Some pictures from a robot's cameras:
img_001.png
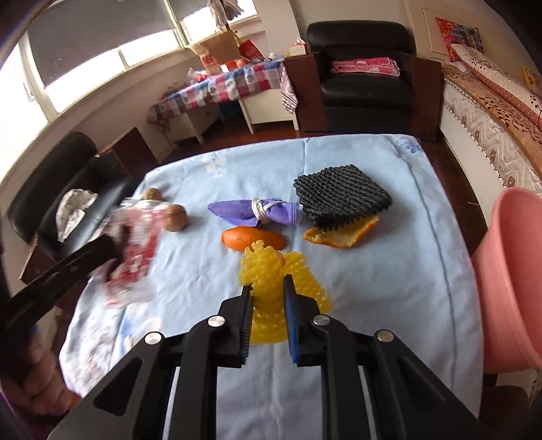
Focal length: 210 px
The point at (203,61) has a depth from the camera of 122.4 centimeters.
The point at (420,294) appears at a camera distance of 13.3 centimeters.
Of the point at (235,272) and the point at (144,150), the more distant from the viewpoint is the point at (144,150).
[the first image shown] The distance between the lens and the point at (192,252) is 23.3 centimeters.
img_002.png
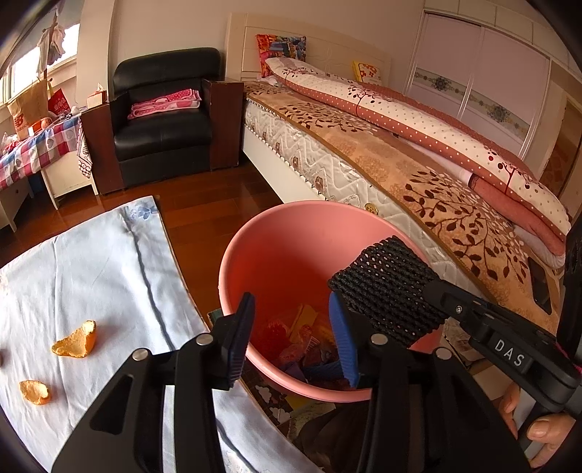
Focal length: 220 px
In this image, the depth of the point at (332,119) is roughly 69.0 centimeters.
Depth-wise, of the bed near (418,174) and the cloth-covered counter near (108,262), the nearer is the cloth-covered counter.
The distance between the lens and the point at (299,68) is 111.7 centimeters.
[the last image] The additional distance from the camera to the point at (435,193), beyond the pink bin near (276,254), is 13.5 centimeters.
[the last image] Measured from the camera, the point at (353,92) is 74.9 centimeters away.
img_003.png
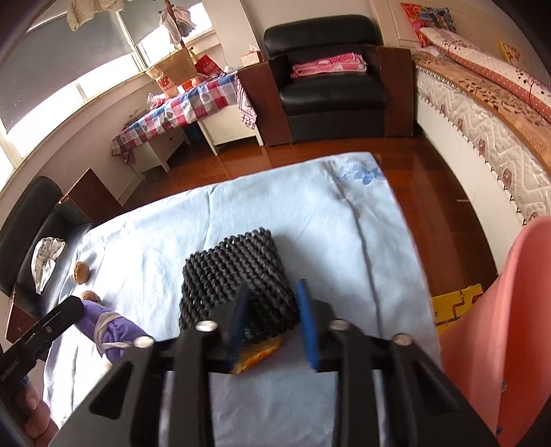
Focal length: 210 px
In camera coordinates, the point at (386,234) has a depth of 13.7 centimeters.
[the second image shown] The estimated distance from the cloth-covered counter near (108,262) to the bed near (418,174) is 61.1 centimeters.
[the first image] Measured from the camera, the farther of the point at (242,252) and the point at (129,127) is the point at (129,127).
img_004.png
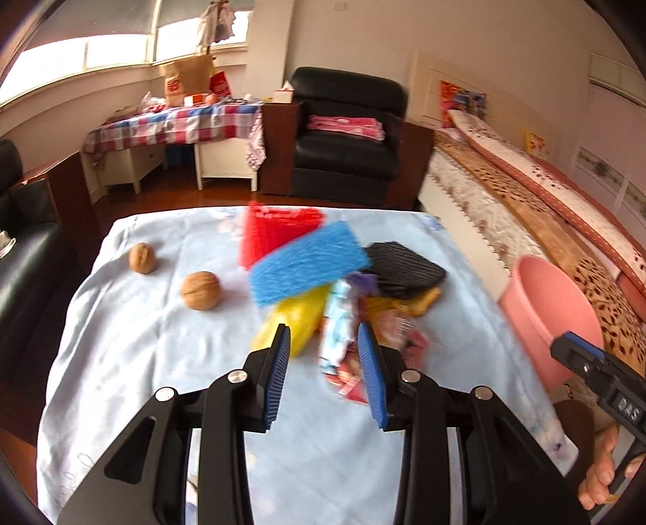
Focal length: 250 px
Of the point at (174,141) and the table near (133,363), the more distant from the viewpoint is the point at (174,141).
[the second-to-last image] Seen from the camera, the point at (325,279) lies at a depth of 13.7 centimeters.
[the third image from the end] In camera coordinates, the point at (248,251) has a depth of 23.0 centimeters.
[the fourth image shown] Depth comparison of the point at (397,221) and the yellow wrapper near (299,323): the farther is the point at (397,221).
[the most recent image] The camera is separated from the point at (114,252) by 22.6 centimeters.
